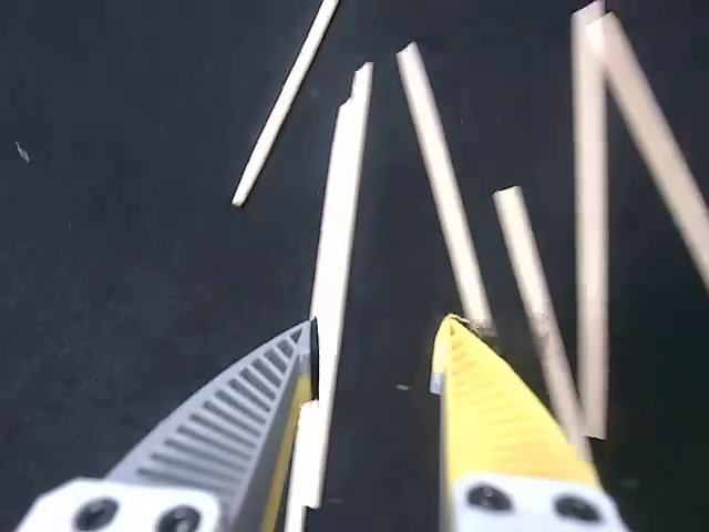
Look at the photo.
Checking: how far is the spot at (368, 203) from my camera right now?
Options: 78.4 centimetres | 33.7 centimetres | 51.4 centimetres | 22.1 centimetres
22.1 centimetres
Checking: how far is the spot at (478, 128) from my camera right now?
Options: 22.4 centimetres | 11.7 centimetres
22.4 centimetres
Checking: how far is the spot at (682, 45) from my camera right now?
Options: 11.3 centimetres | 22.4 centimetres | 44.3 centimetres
22.4 centimetres
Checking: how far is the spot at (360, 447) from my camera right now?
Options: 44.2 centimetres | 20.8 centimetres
20.8 centimetres
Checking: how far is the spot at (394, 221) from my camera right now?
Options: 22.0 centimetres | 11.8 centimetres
22.0 centimetres
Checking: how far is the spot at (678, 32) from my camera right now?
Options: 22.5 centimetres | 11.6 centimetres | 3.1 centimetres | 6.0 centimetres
22.5 centimetres
